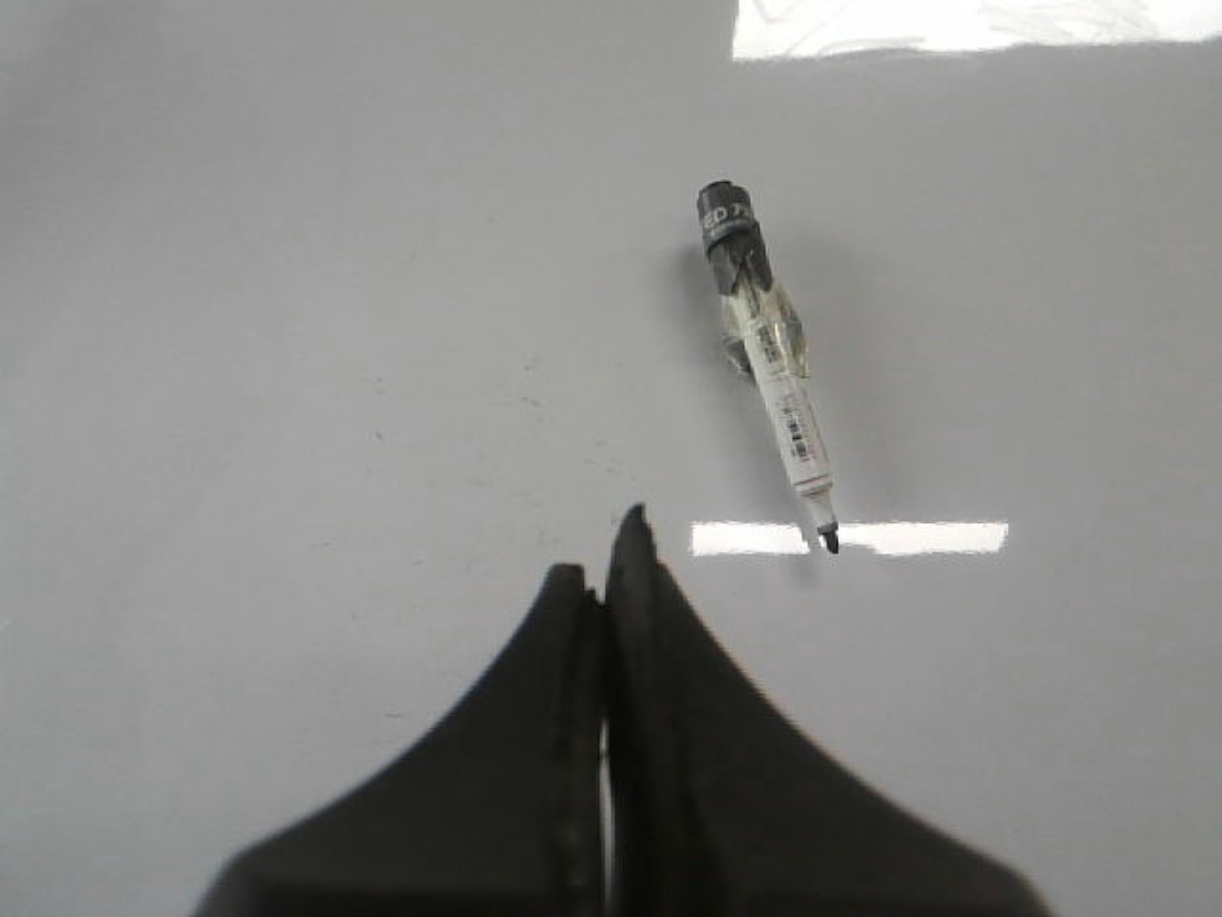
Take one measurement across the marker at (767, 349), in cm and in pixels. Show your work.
Actual span ≈ 13.6 cm
Edge pixels: (713, 185), (835, 552)
Span in pixels = sqrt((835 - 713)^2 + (552 - 185)^2) = 387 px
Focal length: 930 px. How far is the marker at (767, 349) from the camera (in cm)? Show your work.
Depth = focal length * actual span / span in pixels = 930 * 13.6 / 387 = 32.7 cm
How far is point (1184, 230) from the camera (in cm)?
35.2
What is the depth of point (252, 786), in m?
0.322
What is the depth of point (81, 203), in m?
0.370
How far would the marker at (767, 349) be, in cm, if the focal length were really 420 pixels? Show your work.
Depth = focal length * actual span / span in pixels = 420 * 13.6 / 387 = 14.8 cm
